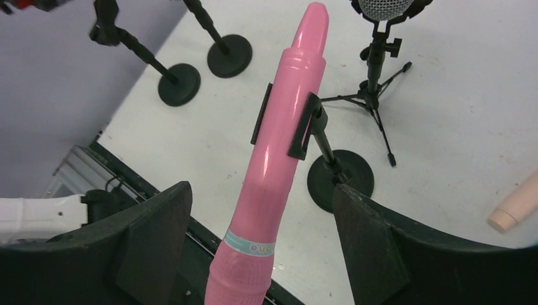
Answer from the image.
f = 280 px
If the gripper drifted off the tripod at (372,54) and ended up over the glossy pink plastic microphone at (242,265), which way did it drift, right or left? Left
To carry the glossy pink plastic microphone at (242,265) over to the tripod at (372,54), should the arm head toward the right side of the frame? Yes
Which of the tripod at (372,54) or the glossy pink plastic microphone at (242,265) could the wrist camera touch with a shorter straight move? The glossy pink plastic microphone
